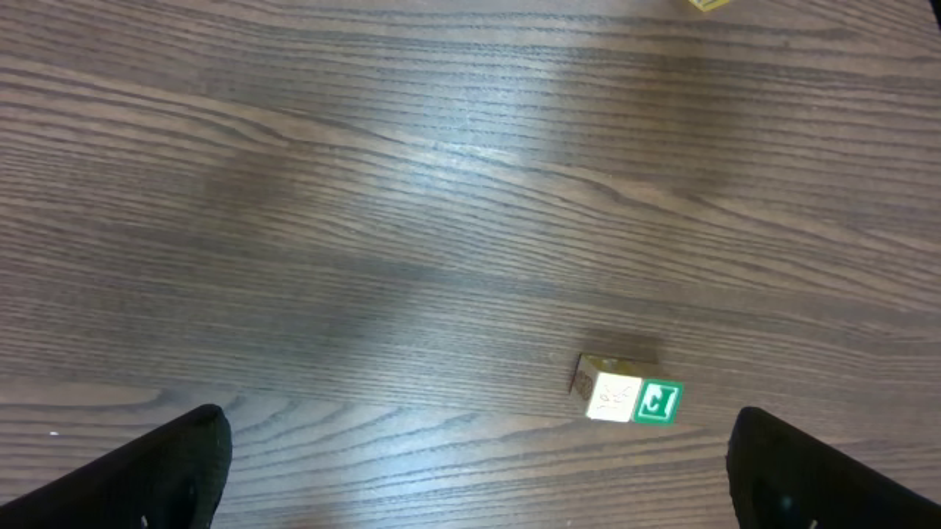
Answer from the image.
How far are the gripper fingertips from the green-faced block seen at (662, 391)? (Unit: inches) About 9.4 in
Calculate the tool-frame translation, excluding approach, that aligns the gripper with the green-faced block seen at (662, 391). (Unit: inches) 4.7 in to the right, 5.1 in down
